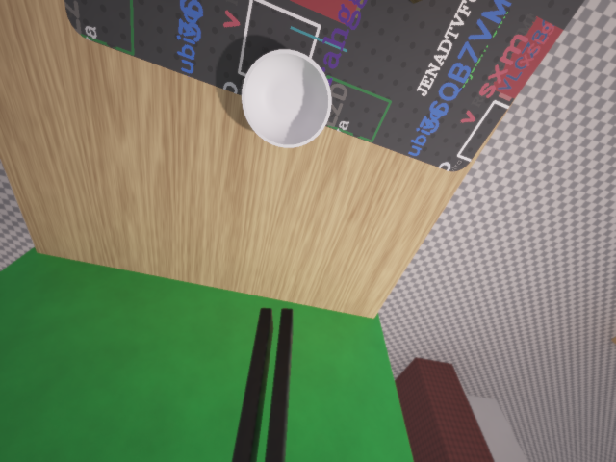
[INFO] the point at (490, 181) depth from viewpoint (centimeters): 115
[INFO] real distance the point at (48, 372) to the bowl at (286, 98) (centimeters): 40
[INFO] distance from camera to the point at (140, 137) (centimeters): 31
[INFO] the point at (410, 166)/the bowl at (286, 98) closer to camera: bowl at (286, 98)
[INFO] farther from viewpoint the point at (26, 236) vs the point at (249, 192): point at (26, 236)
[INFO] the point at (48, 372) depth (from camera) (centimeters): 30
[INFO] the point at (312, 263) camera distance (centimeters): 42
